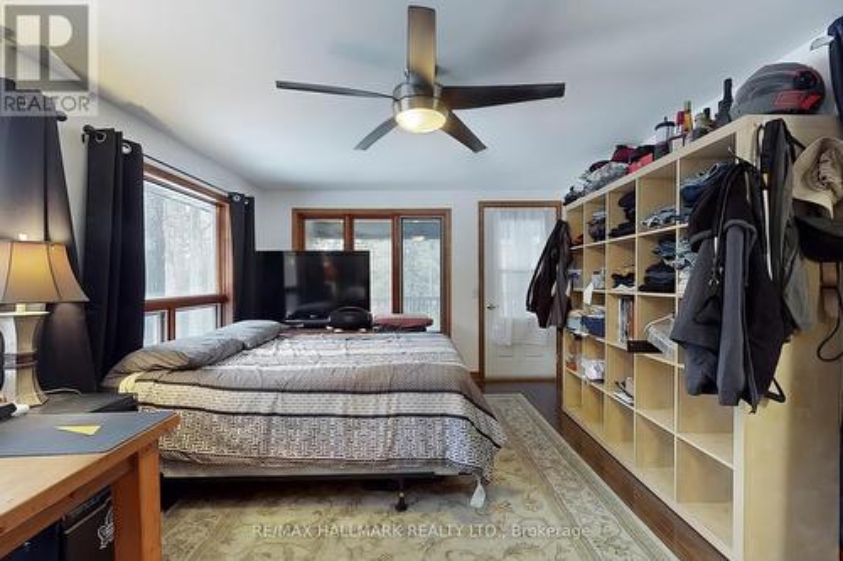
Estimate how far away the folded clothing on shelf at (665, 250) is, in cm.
241.7
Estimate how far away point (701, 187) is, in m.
2.105
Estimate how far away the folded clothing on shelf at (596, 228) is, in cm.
327.3
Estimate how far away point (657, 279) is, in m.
2.428
